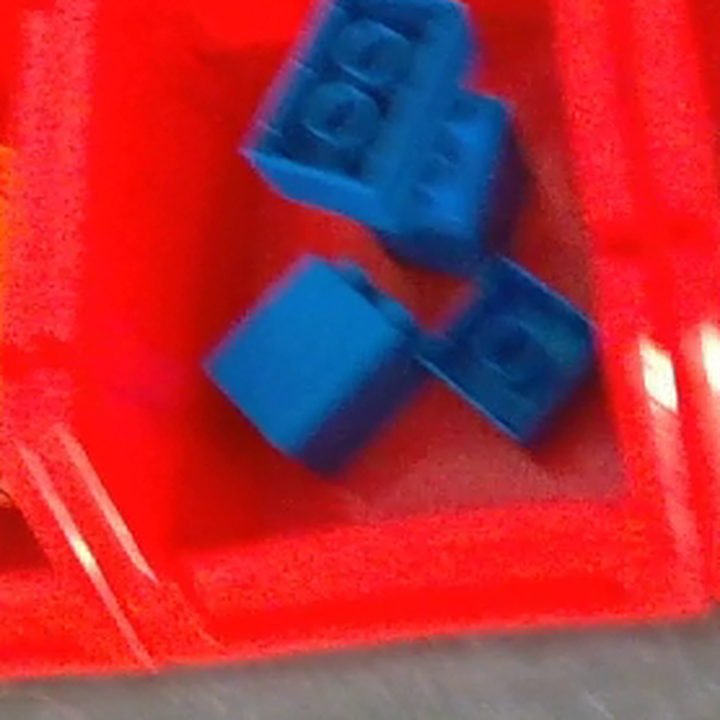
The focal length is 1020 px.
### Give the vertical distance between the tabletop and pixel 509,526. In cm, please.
4.6

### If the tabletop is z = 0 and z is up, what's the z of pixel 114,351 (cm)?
6.4

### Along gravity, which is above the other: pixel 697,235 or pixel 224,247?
pixel 697,235

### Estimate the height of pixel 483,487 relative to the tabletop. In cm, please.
0.0

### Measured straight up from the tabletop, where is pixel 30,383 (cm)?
8.0

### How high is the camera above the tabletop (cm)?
23.5

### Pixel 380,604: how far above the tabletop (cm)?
3.7

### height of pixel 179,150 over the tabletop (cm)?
4.0

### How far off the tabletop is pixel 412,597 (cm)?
3.8

